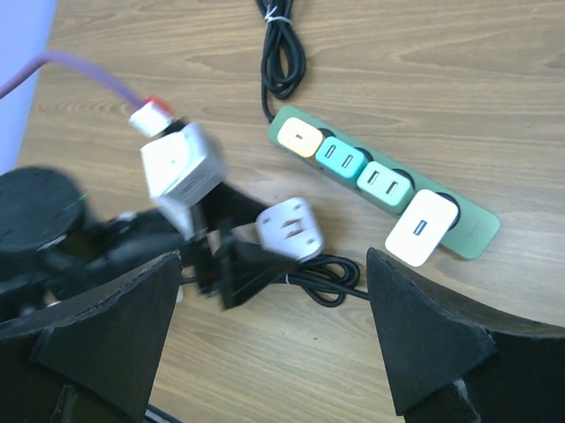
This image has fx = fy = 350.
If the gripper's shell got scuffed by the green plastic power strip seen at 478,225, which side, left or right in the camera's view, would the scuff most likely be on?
right
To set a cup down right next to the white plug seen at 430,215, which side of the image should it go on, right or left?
right
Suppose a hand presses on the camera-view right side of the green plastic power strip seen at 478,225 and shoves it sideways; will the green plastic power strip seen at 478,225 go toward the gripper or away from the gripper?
toward the gripper
